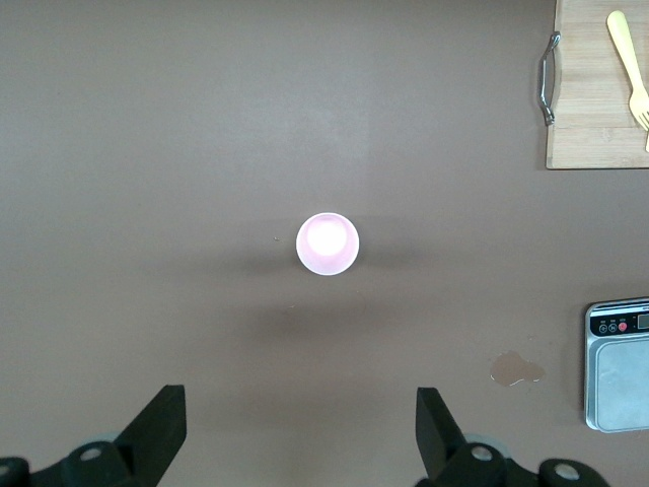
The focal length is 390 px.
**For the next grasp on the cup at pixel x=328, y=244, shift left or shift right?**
right

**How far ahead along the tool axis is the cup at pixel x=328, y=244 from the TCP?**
~0.389 m

